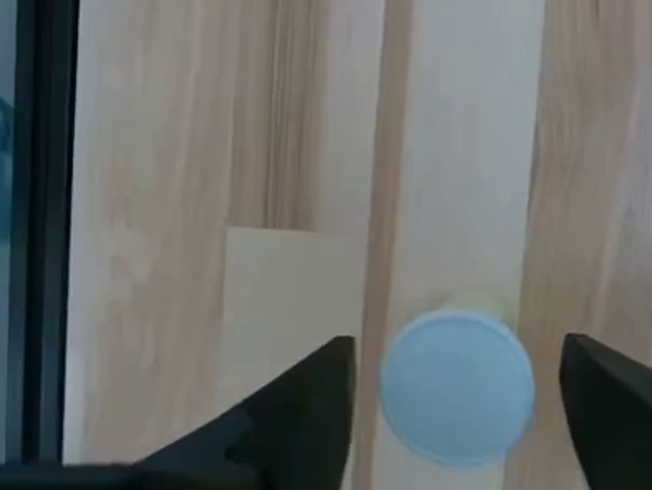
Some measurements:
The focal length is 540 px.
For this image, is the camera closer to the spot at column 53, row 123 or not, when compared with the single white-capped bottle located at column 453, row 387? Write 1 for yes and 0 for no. 0
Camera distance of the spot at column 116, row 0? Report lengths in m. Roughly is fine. 0.18
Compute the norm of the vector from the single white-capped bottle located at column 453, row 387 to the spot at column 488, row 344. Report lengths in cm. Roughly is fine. 1
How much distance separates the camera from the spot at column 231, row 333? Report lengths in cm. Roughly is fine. 17
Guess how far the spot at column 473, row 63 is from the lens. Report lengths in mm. 145
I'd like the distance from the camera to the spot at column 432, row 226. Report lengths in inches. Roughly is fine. 6
